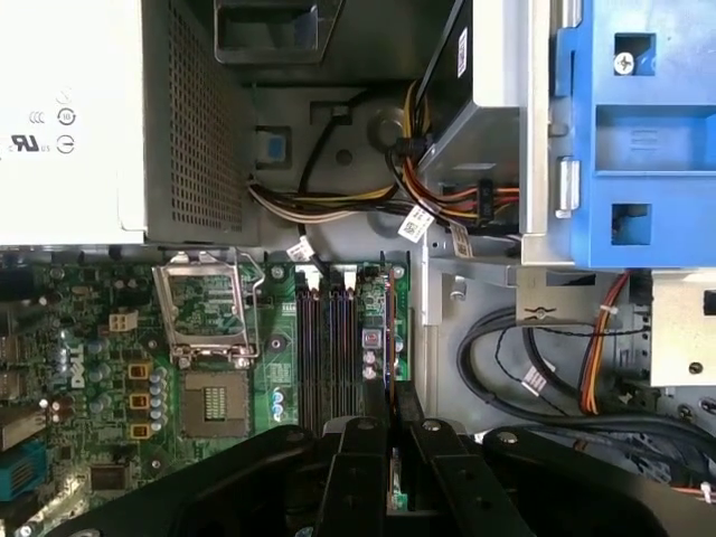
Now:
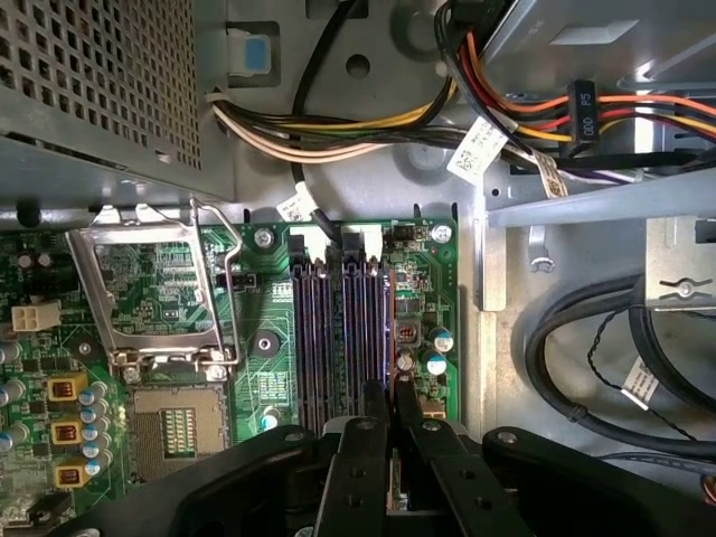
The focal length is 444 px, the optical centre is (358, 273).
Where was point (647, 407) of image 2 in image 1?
[538, 394]
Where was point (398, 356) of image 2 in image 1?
[365, 353]
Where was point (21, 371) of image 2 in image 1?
[108, 359]
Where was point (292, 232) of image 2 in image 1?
[297, 269]
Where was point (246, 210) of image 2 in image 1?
[265, 252]
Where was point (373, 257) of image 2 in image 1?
[349, 288]
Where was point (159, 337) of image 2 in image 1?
[204, 337]
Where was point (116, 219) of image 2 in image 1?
[186, 261]
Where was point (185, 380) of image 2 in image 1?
[220, 368]
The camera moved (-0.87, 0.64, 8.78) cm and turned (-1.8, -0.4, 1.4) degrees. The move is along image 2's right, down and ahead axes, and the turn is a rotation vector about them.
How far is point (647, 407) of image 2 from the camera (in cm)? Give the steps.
Match in image 1: (538, 394)
Lens distortion: small
Without the rotation = (538, 394) rotated by (1.8, 0.4, -1.4) degrees = (543, 375)
Disparity in x = 543 - 647 = -104 px
Pixels from centre = 543 - 358 = 185 px
Depth = (focal length * move right - pixels from centre * move ahead) / disparity = (444 * (-0.87) - 185 * 8.78) / (-104) = (-386.28 - 1624.3) / (-104) = -2010.58 / (-104) = 19.3 cm
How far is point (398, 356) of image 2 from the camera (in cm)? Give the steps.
Match in image 1: (365, 353)
Lens distortion: small
Without the rotation = (365, 353) rotated by (1.8, 0.4, -1.4) degrees = (370, 338)
Disparity in x = 370 - 398 = -28 px
Pixels from centre = 370 - 358 = 12 px
Depth = (focal length * move right - pixels from centre * move ahead) / disparity = (444 * (-0.87) - 12 * 8.78) / (-28) = (-386.28 - 105.36) / (-28) = -491.64 / (-28) = 17.6 cm
